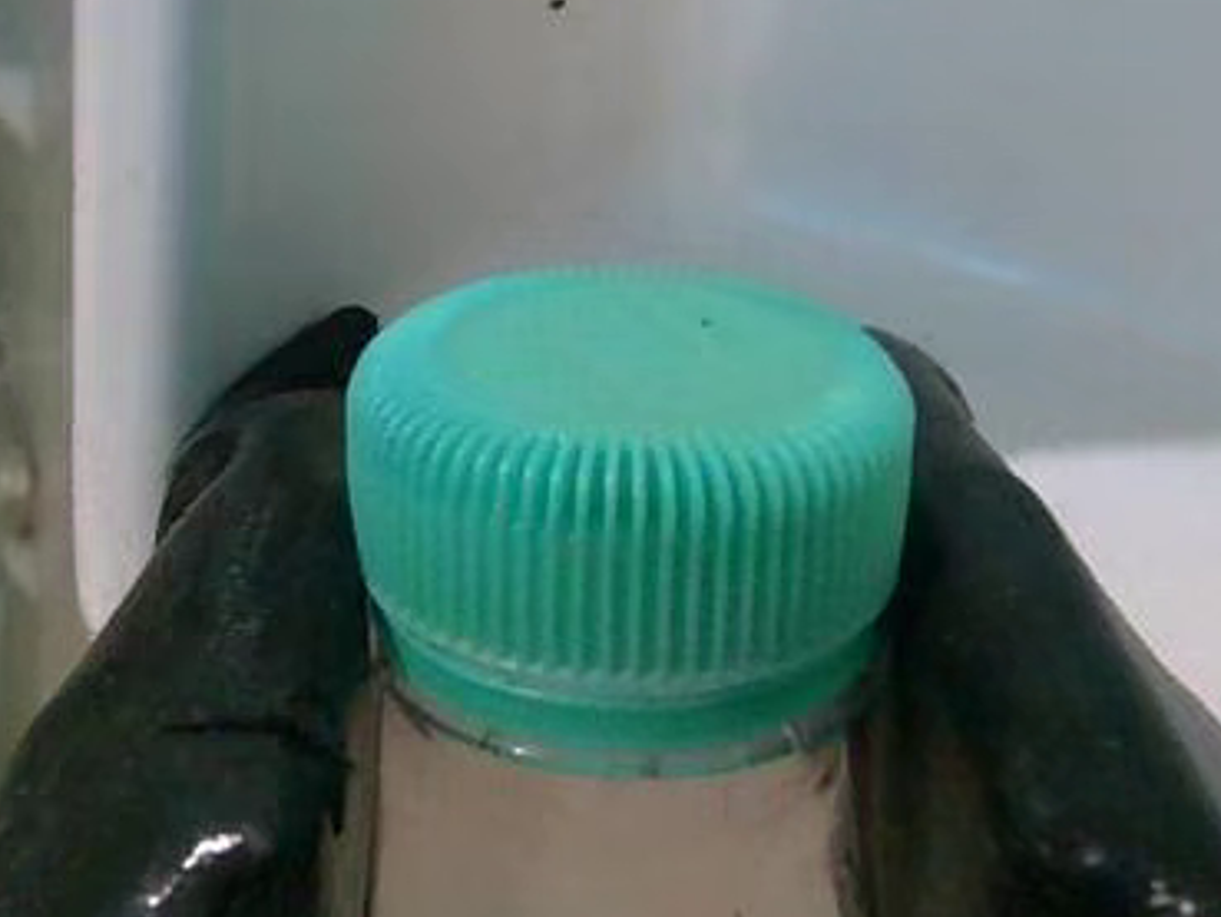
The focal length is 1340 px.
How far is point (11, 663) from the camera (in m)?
0.330
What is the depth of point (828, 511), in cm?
6.3
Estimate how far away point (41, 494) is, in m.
0.302
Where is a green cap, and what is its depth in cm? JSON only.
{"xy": [633, 478], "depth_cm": 6.2}
